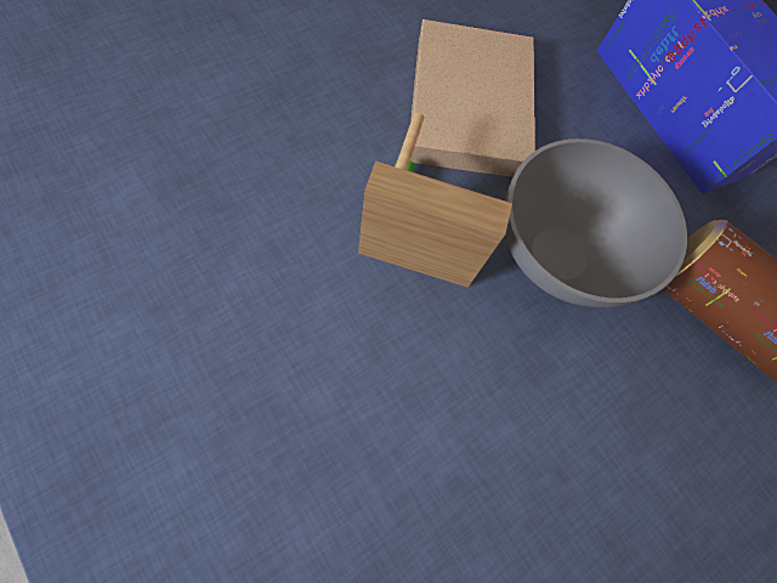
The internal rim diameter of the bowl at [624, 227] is 12.4 cm.
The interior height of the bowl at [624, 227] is 6.2 cm.
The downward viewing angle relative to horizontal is 68 degrees.
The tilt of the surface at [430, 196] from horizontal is 0 degrees.
